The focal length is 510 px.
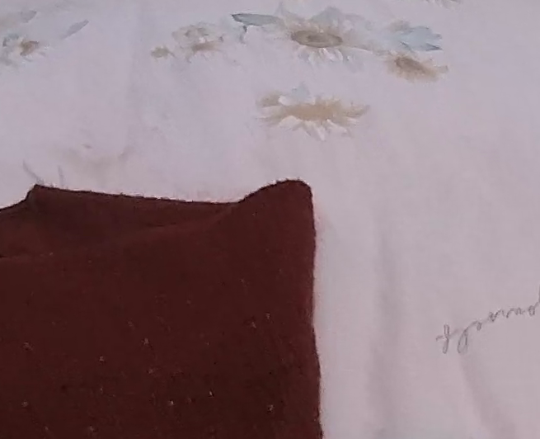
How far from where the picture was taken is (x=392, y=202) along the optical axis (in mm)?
306

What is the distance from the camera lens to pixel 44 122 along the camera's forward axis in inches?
16.38

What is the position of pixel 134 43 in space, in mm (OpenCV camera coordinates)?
(-146, -199, 529)

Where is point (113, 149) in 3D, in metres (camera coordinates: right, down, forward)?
(-0.116, -0.055, 0.369)

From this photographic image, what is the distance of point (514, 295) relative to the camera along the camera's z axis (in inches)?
9.95

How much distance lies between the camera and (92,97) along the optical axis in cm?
43.8

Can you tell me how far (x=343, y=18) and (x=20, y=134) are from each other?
14.17 inches

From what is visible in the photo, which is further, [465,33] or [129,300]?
[465,33]

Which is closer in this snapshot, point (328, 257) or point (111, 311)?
point (111, 311)

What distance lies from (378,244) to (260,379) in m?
0.114

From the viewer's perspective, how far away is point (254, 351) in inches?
8.42

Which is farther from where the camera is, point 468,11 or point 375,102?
point 468,11

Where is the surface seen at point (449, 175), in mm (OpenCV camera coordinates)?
(118, -33, 325)

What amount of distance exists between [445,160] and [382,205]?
0.070 metres

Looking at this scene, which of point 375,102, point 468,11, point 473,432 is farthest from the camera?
point 468,11

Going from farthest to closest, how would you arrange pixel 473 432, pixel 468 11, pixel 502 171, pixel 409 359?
pixel 468 11 > pixel 502 171 > pixel 409 359 > pixel 473 432

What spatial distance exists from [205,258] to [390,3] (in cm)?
48.4

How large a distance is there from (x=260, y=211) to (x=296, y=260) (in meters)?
0.038

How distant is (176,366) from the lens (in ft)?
0.705

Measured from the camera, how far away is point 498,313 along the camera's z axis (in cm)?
24.5

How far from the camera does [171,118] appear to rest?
0.394m

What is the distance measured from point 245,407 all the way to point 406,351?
0.085m

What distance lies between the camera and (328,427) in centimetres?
20.4
